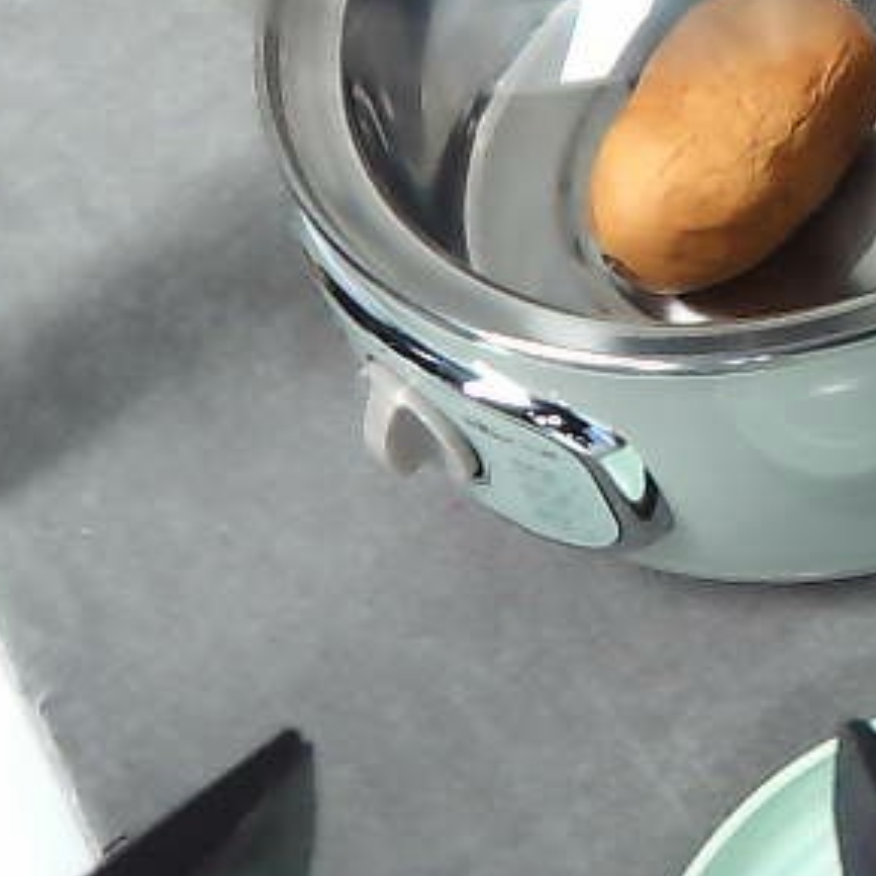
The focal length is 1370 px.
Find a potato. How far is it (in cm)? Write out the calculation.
Location: (747, 116)
Edge pixels: (642, 76), (826, 198)
Apparent span = √((826 - 642)² + (198 - 76)²) = 221 px
Actual span ≈ 5.7 cm
Distance from the camera = focal length · actual span / apparent span = 1370 · 5.7 / 221 = 35.3 cm
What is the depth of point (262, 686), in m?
0.417
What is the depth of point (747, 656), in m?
0.381
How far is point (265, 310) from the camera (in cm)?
48.2
